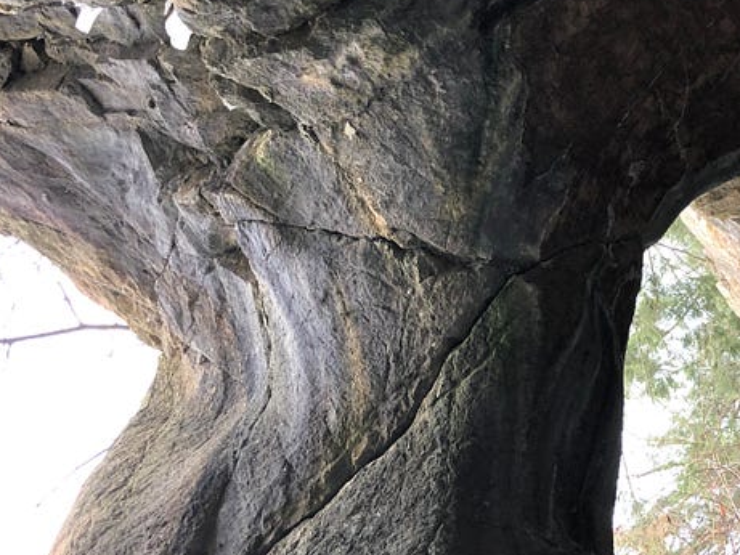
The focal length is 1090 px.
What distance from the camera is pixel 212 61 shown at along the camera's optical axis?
11.1ft

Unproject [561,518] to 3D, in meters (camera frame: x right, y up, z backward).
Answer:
(0.59, -0.75, -3.35)

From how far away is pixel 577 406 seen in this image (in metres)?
3.47

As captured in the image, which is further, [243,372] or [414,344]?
[243,372]

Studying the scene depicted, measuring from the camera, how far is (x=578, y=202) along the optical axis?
3517 millimetres

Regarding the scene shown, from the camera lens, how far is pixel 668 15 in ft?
11.4

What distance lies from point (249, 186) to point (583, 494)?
1.49 meters

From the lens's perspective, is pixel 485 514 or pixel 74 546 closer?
pixel 485 514

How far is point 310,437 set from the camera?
11.6 feet

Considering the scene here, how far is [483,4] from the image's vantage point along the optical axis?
128 inches

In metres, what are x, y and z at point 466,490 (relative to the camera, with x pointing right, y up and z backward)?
(0.28, -0.62, -3.18)

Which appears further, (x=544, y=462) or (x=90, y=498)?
(x=90, y=498)

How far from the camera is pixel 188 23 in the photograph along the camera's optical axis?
10.8 feet

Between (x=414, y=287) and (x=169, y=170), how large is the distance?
1.06 m

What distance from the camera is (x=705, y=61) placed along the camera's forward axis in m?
3.63

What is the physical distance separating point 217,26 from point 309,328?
1.01 meters

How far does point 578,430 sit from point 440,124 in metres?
1.08

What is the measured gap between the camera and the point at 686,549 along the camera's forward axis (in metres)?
8.61

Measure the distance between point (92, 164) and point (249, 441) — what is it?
1.25 metres

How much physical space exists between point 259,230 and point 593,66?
122cm

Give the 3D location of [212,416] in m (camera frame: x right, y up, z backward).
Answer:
(-0.59, -0.52, -4.12)
